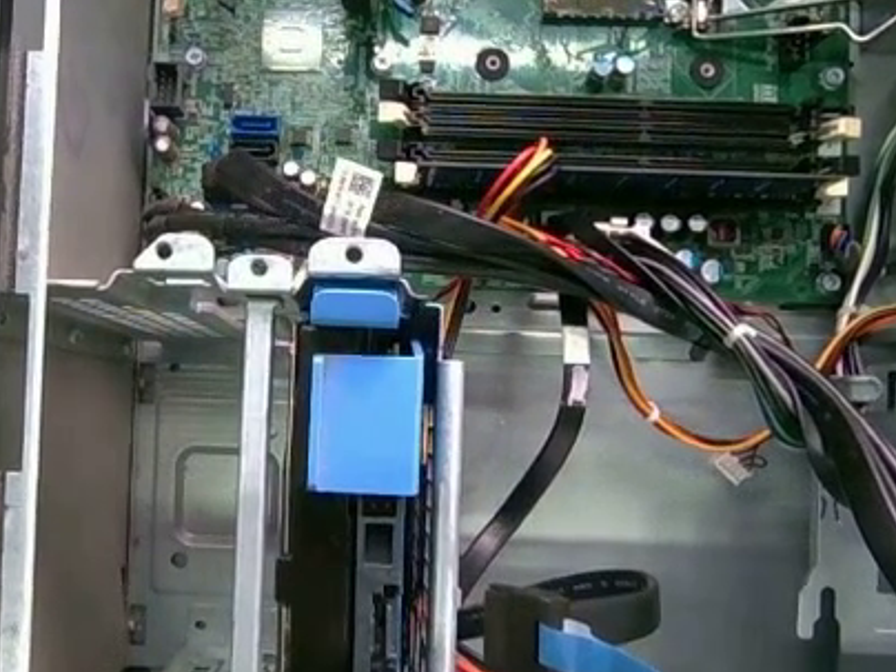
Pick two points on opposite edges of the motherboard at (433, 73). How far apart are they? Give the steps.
Actual size ≈ 24.1 cm
Endpoints: (151, 73), (848, 73)
Size in pixels = 848 - 151 = 697 px
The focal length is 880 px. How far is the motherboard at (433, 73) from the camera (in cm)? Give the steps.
Depth = focal length · actual size / size in pixels = 880 · 24.1 / 697 = 30.4 cm
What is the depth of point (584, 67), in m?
0.307
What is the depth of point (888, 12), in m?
0.286
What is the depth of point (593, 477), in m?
0.320
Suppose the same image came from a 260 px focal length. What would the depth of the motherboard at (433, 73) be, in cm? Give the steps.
Depth = focal length · actual size / size in pixels = 260 · 24.1 / 697 = 9.0 cm
